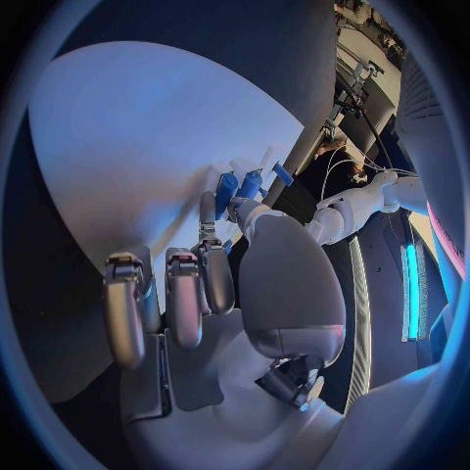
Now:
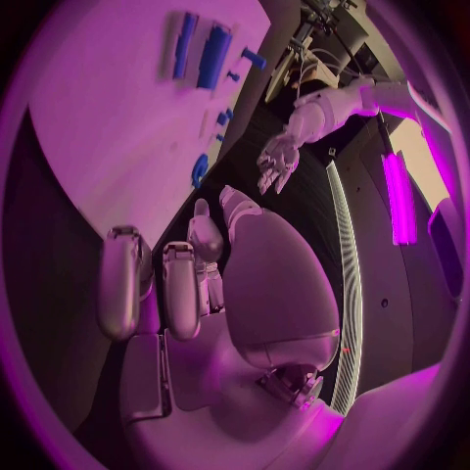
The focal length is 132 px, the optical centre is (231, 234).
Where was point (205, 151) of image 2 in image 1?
[230, 239]
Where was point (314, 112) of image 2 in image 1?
[334, 218]
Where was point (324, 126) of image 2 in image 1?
[343, 232]
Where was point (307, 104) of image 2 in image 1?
[329, 208]
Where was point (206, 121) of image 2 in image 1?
[234, 224]
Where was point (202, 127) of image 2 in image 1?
[229, 228]
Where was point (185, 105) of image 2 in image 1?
[216, 223]
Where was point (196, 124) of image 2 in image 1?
[224, 229]
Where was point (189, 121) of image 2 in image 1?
[218, 230]
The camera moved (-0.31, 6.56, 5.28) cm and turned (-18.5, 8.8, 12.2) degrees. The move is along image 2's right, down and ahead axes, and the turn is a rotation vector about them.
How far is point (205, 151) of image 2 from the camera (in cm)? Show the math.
Same point in image 1: (230, 239)
Lens distortion: too large to triangulate
Depth ≈ 30.3 cm
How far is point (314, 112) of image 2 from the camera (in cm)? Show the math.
Same point in image 1: (334, 218)
Lens distortion: too large to triangulate
Depth ≈ 23.6 cm
